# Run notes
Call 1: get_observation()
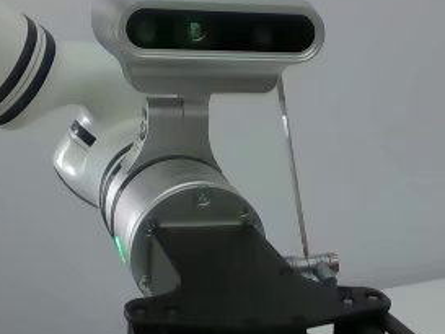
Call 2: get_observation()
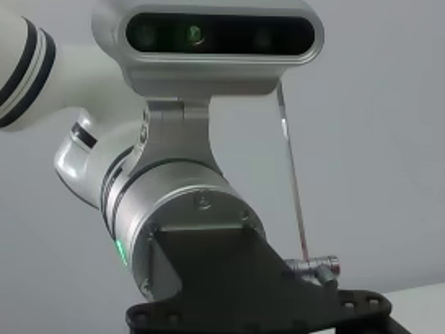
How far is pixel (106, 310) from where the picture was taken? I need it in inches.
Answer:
31.6 in
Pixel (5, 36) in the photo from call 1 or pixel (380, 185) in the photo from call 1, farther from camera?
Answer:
pixel (380, 185) in the photo from call 1
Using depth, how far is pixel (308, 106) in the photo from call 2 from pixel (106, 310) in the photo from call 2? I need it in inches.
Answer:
9.2 in
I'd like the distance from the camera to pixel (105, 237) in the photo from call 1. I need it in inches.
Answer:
31.3 in
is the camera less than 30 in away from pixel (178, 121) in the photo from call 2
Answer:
yes
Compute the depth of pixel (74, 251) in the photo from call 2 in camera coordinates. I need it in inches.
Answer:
31.2 in
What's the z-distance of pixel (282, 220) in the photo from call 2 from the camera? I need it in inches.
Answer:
31.7 in
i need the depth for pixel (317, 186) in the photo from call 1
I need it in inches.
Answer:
31.7 in
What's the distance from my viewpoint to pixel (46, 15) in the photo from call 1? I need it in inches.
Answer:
30.2 in
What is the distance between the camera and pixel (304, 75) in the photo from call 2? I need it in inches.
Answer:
31.1 in
